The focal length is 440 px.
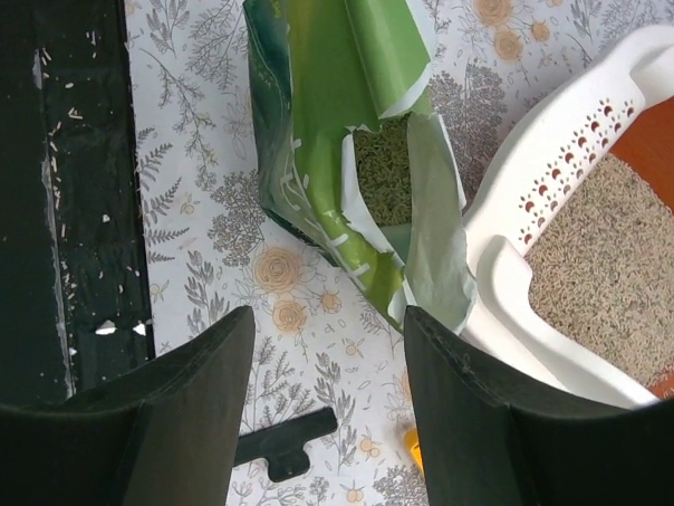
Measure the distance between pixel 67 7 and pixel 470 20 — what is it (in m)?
0.356

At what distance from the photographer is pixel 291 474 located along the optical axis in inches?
14.78

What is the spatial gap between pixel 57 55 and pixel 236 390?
1.210ft

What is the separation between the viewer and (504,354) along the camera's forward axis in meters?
0.298

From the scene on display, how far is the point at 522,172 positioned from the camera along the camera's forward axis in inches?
12.03

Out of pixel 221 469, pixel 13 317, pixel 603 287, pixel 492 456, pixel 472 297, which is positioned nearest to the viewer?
pixel 492 456

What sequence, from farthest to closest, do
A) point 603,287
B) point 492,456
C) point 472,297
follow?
point 603,287, point 472,297, point 492,456

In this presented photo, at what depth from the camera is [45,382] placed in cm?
35.0

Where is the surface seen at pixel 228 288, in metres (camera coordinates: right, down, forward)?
(-0.094, 0.031, 0.377)

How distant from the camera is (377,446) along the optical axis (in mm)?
400

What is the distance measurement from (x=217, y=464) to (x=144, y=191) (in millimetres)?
312

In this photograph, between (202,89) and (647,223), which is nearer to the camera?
(202,89)

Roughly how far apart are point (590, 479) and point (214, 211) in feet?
1.179

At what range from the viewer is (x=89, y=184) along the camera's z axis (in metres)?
0.360

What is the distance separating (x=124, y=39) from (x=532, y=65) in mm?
378

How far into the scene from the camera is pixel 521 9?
43.0cm

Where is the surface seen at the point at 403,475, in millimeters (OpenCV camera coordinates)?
(62, 207, 404)

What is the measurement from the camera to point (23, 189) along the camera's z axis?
349mm

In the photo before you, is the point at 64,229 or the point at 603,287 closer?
the point at 64,229

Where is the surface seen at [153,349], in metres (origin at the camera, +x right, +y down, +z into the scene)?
(-0.156, 0.082, 0.369)

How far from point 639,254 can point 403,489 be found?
12.74 inches

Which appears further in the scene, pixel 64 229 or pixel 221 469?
pixel 64 229

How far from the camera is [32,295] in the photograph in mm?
349
